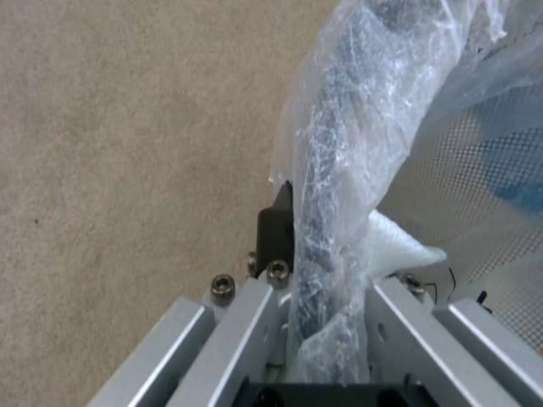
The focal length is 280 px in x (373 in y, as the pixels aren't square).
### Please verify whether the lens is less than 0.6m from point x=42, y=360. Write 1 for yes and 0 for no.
1

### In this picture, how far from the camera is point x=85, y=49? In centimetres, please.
Looking through the camera, point x=85, y=49 is about 47.6cm away.

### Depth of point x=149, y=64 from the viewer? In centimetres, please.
Point x=149, y=64 lies at roughly 47.8cm from the camera.

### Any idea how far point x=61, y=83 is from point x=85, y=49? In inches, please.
The estimated distance from point x=85, y=49 to point x=61, y=83 is 2.5in.

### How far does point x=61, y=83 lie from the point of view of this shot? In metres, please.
The camera sees point x=61, y=83 at a depth of 0.451m.

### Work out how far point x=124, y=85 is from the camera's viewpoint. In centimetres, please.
Seen from the camera, point x=124, y=85 lies at a depth of 46.0cm.

